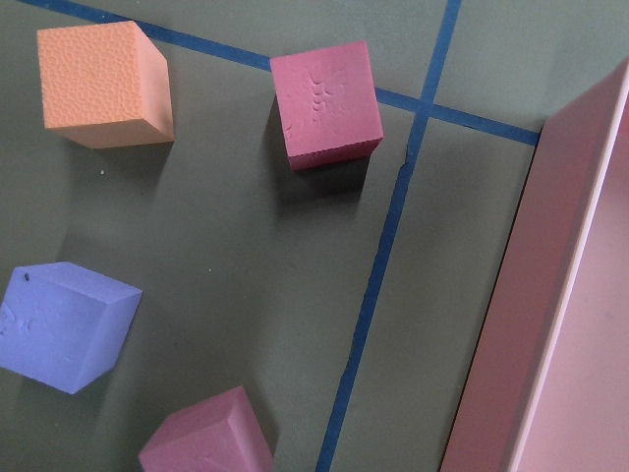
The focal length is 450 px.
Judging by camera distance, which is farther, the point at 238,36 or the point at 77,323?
the point at 238,36

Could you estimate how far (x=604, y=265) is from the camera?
0.33 metres

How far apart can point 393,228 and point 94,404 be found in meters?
0.25

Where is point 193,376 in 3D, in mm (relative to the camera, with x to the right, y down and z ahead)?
(-90, 104, 333)

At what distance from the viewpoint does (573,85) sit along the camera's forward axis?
33.6 cm

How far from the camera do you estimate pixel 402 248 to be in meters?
0.33

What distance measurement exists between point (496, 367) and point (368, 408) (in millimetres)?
99

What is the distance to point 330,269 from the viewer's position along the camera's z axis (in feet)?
1.10

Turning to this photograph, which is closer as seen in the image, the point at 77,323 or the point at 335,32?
the point at 77,323

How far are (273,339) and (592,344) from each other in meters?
0.23

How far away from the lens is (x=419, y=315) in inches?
13.17

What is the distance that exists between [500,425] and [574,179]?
0.15 meters

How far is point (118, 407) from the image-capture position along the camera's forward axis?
13.09 inches

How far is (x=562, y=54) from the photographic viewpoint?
1.103 ft

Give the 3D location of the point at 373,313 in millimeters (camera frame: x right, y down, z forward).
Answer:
(43, 58, 334)

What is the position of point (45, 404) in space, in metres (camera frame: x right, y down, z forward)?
(-0.198, 0.125, 0.332)

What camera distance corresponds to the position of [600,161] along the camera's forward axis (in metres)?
0.24

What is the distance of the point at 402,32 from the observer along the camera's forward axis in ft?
1.10

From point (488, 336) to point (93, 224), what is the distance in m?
0.29

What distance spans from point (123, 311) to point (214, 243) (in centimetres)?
7.7
